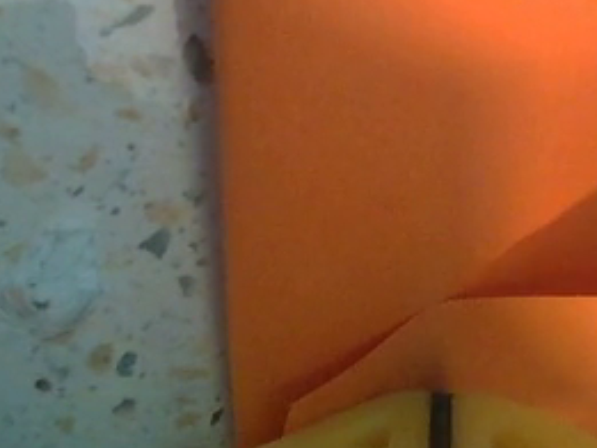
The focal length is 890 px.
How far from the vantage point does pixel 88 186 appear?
0.07 meters

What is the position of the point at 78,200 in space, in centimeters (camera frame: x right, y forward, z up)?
(-1.6, 6.8, 0.2)

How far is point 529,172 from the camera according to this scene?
0.09 metres

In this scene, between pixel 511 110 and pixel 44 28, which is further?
pixel 511 110

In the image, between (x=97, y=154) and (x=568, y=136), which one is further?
(x=568, y=136)

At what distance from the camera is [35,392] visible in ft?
0.24

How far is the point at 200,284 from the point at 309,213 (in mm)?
11

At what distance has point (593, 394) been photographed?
0.354ft

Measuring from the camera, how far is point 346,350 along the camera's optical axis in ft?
0.28

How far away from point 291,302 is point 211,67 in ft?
0.08

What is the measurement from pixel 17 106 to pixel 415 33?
3.2 cm

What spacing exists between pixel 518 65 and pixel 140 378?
0.04 metres

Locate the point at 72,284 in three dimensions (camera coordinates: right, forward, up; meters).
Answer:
(-0.017, 0.071, -0.004)

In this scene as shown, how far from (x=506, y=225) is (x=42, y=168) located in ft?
0.15

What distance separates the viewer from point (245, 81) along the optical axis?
2.76 inches

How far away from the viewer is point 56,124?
0.07 m

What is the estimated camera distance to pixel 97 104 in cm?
6.6

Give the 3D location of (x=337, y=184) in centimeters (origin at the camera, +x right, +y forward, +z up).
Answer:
(0.3, 7.8, 0.4)

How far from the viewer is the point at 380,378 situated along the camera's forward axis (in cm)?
8.9
